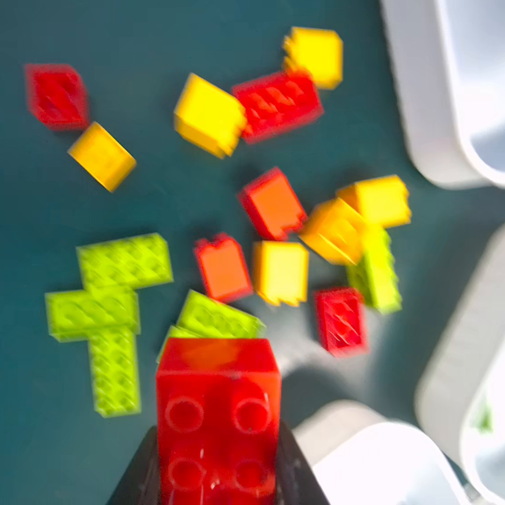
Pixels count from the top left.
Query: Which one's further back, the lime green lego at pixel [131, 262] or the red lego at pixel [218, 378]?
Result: the lime green lego
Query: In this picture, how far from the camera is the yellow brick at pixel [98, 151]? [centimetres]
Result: 23.6 centimetres
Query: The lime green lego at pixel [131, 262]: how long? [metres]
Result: 0.068 metres
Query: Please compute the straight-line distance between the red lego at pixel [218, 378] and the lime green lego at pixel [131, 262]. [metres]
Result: 0.175 metres
